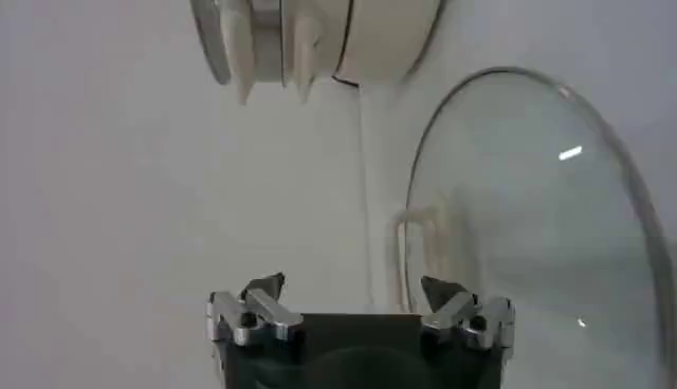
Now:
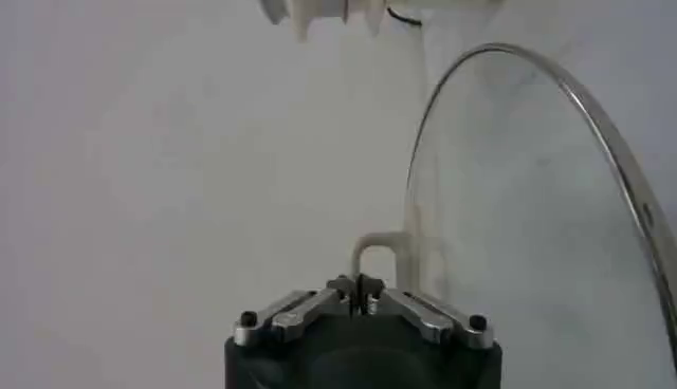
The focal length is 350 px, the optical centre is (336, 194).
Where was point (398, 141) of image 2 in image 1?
[328, 187]
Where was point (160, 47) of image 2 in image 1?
[111, 89]
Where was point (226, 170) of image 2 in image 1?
[166, 207]
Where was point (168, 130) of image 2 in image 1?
[111, 166]
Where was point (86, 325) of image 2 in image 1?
out of view
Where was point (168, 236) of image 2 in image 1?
[99, 269]
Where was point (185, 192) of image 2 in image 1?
[122, 226]
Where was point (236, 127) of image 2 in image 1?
[179, 167]
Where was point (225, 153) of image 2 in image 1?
[166, 191]
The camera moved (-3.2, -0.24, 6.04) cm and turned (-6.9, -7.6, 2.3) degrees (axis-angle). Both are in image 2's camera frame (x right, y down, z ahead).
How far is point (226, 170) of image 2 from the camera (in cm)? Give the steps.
Match in image 1: (166, 207)
Lens distortion: small
With the camera's turn undone = (166, 207) rotated by (6.9, 7.6, -2.3) degrees = (220, 171)
Disparity in x = 220 - 226 = -6 px, too small to triangulate
Depth by eye ≈ 54.3 cm
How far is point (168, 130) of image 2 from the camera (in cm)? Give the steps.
Match in image 1: (111, 166)
Lens distortion: small
With the camera's turn undone = (111, 166) rotated by (6.9, 7.6, -2.3) degrees = (167, 134)
Disparity in y = 134 - 130 = 4 px, too small to triangulate
Depth by eye ≈ 55.1 cm
